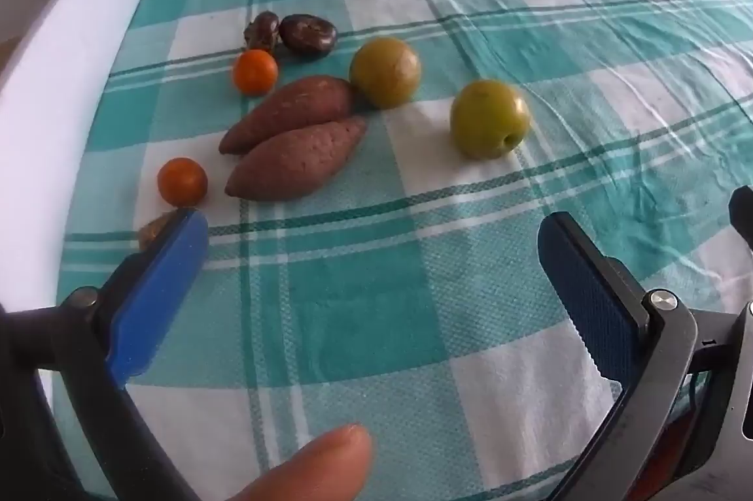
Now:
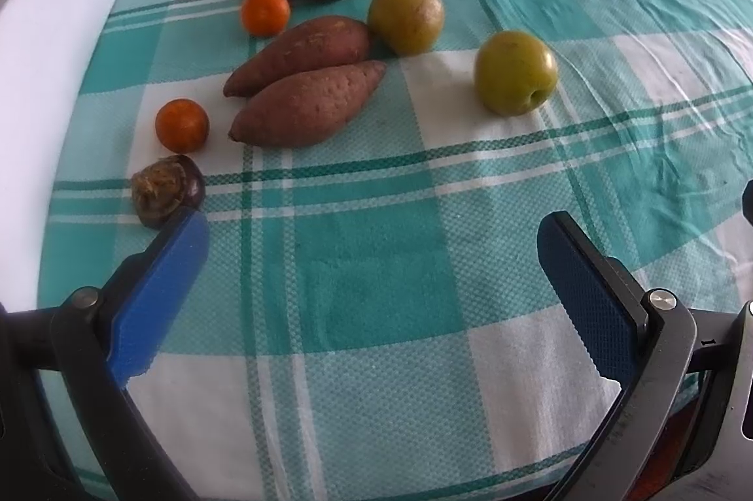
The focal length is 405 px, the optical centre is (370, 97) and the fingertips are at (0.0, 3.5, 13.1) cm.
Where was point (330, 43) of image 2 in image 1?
[314, 102]
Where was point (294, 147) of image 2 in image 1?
[285, 200]
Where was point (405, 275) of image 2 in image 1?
[391, 311]
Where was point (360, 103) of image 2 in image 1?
[345, 157]
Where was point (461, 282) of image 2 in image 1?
[443, 316]
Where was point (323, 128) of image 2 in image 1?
[311, 181]
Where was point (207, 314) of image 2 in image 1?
[211, 351]
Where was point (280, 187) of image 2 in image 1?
[275, 236]
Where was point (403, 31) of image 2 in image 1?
[382, 87]
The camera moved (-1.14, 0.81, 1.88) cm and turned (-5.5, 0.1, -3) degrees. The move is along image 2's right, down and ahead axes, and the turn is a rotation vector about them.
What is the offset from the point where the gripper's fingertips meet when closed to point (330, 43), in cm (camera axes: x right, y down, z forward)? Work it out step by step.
In image 1: (314, 102)
Lens distortion: small
With the camera's turn undone = (314, 102) rotated by (5.5, -0.1, 3) degrees = (314, 60)
Parallax in y = 60 - 43 = 17 px
Pixels from centre = 60 - 97 = -37 px
Depth = (focal length × move down - pixels from centre × move ahead) / parallax = (405 × 0.81 - (-37) × 1.88) / 17 = (328.05 - (-69.56)) / 17 = 397.61 / 17 = 23.4 cm
Right of the camera = (x - centre x) × depth / focal length = (330 - 370) × 23.4 / 405 = -2.3 cm
Down from the camera = (y - centre y) × depth / focal length = (43 - 97) × 23.4 / 405 = -3.1 cm
From the fingertips = (right, down, depth) - fingertips = (-2.3, -3.1, 23.4) - (0.0, 3.5, 13.1) = (-2.3, -6.6, 10.3) cm
Would the fingertips close on that exact spot? no
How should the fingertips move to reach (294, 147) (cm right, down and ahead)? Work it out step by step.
In image 1: (285, 200)
Lens distortion: too large to triangulate
Estimated depth ≈ 21.1 cm
Right of the camera = (x - centre x) × depth / focal length = (294 - 370) × 21.1 / 405 = -4.0 cm
Down from the camera = (y - centre y) × depth / focal length = (147 - 97) × 21.1 / 405 = 2.6 cm
From the fingertips = (right, down, depth) - fingertips = (-4.0, 2.6, 21.1) - (0.0, 3.5, 13.1) = (-4.0, -0.9, 8.0) cm
Would the fingertips close on that exact spot? no
